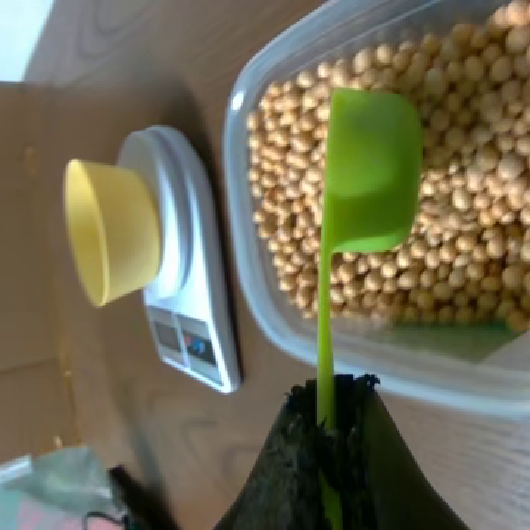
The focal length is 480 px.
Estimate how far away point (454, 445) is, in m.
0.22
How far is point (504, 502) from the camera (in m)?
0.21
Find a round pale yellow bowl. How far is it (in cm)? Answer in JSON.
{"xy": [114, 233], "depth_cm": 34.1}
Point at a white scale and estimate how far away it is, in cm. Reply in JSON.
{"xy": [186, 292], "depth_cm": 39.2}
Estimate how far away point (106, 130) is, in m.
0.57
